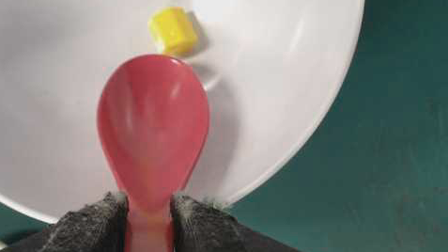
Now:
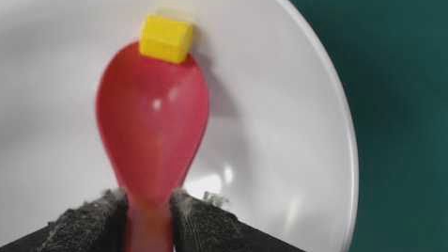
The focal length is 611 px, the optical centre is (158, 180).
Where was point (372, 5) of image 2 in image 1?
out of view
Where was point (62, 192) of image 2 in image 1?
[85, 18]
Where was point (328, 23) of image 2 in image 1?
out of view
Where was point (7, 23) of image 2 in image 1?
out of view
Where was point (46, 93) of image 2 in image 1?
out of view
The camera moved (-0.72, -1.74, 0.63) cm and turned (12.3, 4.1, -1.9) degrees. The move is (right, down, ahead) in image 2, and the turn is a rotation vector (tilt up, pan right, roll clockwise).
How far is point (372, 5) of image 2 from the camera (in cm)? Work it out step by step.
In image 1: out of view, so can't triangulate
Depth by eye ≈ 24.4 cm
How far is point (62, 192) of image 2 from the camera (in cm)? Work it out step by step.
In image 1: (85, 18)
Lens distortion: small
With the camera's turn undone = (85, 18) rotated by (-12.3, -4.1, 1.9) degrees = (46, 149)
Parallax in y = 149 − 192 = -43 px
Pixels from centre = 149 − 180 = -31 px
Depth = (focal length × move down − pixels from centre × move ahead) ÷ parallax = (611 × (-1.74) − (-31) × 0.63) ÷ (-43) = (-1063.14 − (-19.53)) ÷ (-43) = -1043.61 ÷ (-43) = 24.3 cm
